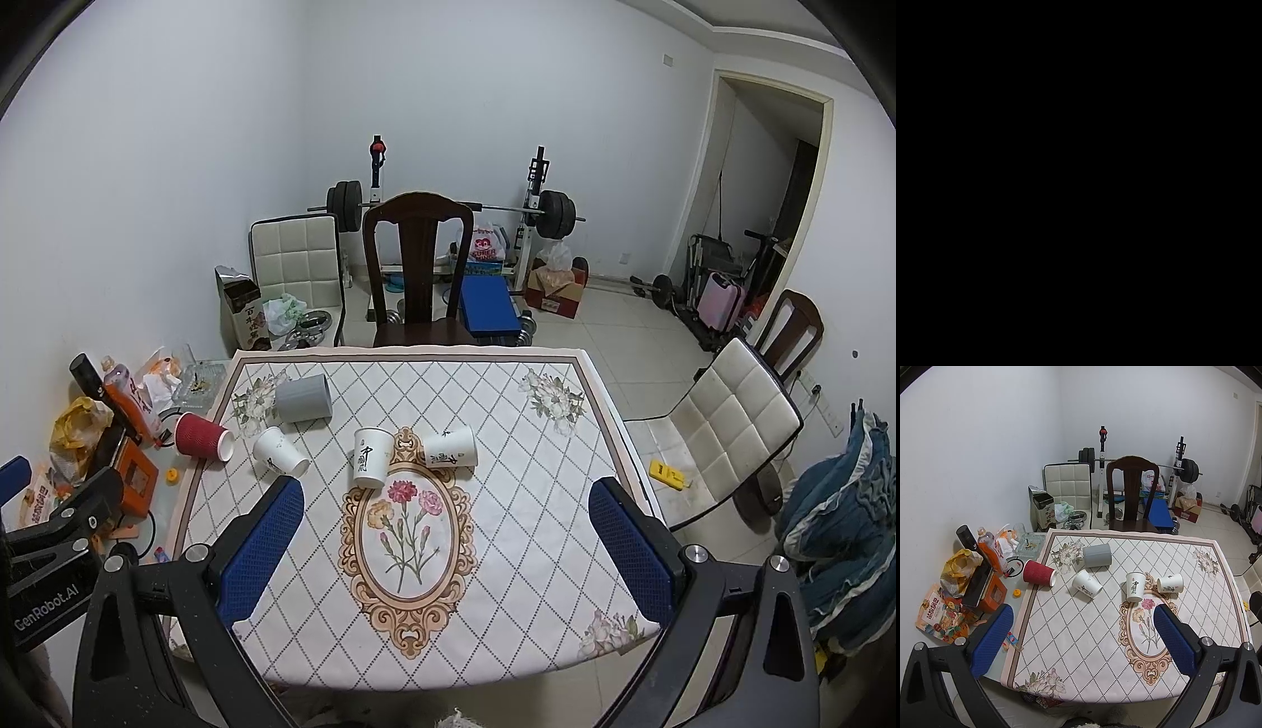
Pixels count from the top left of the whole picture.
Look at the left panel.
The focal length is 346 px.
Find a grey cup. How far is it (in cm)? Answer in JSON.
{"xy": [303, 397], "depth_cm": 61.5}
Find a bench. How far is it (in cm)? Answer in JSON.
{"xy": [488, 314], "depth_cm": 185.3}
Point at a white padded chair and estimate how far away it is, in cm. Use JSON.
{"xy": [729, 420], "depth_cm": 84.9}
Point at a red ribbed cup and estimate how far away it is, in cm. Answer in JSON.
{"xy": [203, 438], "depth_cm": 52.9}
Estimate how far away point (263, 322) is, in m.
1.173
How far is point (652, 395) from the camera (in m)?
1.823
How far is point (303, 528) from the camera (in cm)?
50.4
